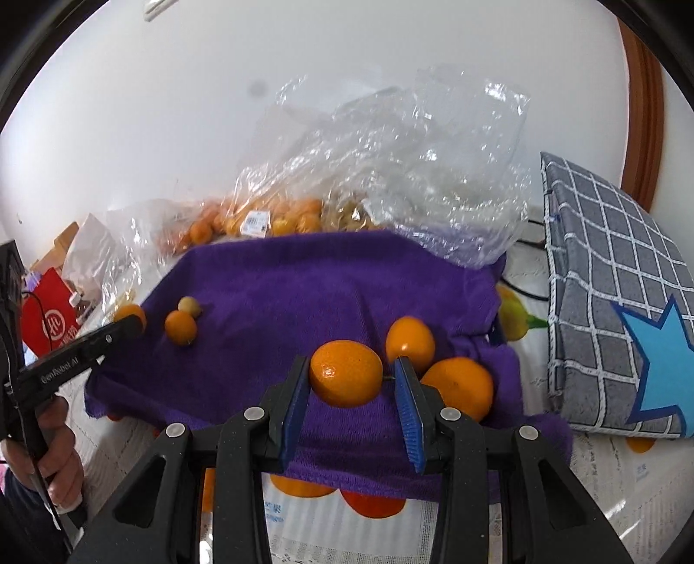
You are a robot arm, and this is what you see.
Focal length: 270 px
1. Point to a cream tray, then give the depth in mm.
No cream tray in view, so I can't say.
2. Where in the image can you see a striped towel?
This photo doesn't show any striped towel.
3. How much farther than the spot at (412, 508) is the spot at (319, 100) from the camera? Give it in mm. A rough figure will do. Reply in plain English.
Looks like 205mm.
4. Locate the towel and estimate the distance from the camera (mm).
(304, 282), 259mm
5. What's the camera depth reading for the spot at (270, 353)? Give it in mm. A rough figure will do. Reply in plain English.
That's 196mm.
